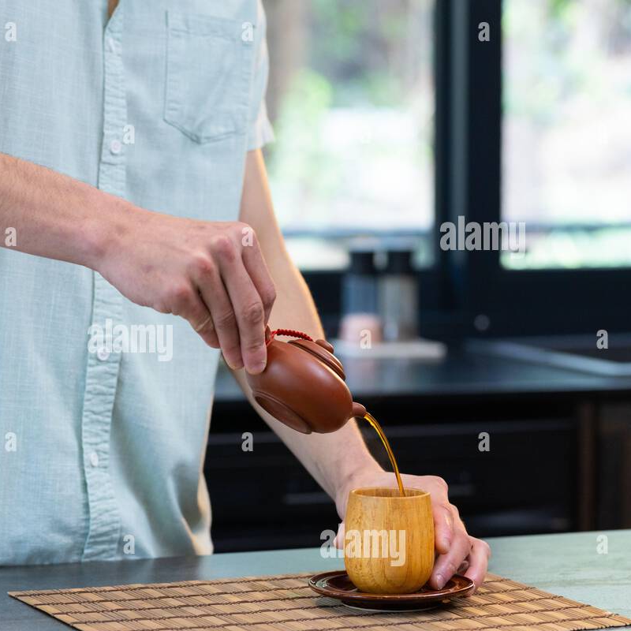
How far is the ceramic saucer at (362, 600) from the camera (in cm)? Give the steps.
Endpoints: (308, 584), (472, 592)
True size ≈ 14.2 cm
Size in the image = √((472 - 308)² + (592 - 584)²) = 164 px
Focal length ≈ 1360 px
Depth = focal length × true size / size in the image = 1360 × 14.2 / 164 = 117.8 cm
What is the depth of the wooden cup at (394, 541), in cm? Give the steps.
Endpoints: (389, 487), (389, 595)
True size ≈ 9.2 cm
Size in the image = 595 - 487 = 108 px
Depth = focal length × true size / size in the image = 1360 × 9.2 / 108 = 115.9 cm
